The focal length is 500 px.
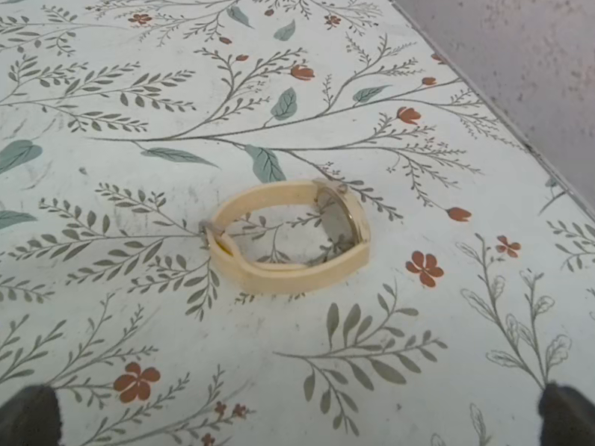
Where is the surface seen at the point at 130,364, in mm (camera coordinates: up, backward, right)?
(-47, -197, -61)

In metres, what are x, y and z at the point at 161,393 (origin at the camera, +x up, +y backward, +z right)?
(-0.055, -0.193, -0.049)

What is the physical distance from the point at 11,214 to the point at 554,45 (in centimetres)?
34.0

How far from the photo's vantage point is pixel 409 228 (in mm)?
248

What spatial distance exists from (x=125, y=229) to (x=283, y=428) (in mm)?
107

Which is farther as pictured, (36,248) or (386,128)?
(386,128)

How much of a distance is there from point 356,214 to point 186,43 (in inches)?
7.52

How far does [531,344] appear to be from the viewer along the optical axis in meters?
0.218

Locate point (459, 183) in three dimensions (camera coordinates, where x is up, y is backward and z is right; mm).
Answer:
(21, -269, 87)

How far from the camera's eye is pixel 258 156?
0.885 feet

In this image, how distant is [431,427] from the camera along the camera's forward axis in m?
0.194

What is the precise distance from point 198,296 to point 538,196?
0.601 ft

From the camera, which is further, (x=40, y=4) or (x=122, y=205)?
(x=40, y=4)

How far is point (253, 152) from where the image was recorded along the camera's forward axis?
10.70 inches

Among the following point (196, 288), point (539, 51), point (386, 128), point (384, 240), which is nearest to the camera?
point (196, 288)

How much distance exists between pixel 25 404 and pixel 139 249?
5.42 inches

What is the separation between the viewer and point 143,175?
254mm

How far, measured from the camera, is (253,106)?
296mm

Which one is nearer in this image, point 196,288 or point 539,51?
point 196,288

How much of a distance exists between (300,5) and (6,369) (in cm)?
29.9

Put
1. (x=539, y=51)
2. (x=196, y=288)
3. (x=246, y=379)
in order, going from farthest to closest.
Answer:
(x=539, y=51) > (x=196, y=288) > (x=246, y=379)

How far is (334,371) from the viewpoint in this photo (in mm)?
203

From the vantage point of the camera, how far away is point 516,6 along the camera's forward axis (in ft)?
1.150
